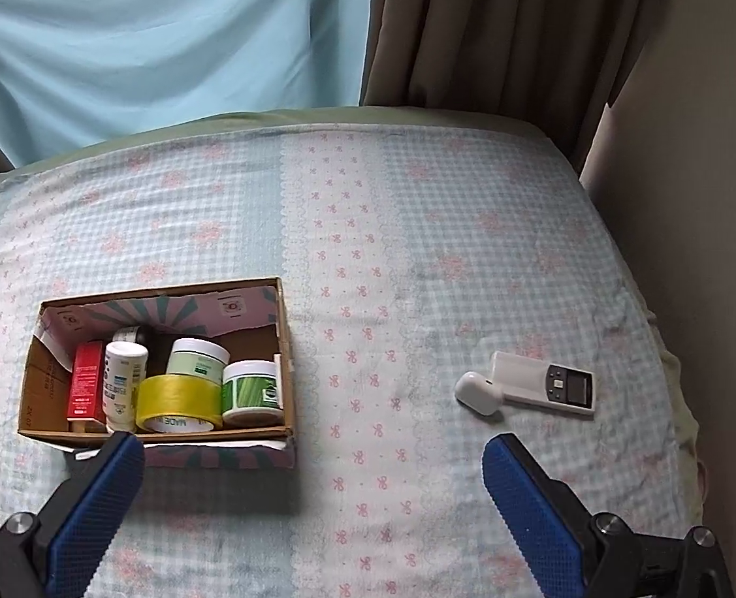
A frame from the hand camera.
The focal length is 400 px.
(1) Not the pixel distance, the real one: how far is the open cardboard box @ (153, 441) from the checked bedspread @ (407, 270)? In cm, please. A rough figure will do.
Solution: 39 cm
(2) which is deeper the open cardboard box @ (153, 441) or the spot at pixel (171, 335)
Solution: the spot at pixel (171, 335)
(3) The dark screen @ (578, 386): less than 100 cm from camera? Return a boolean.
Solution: true
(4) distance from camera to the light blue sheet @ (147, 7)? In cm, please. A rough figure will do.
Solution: 64 cm
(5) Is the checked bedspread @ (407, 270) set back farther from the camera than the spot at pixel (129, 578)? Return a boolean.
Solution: true
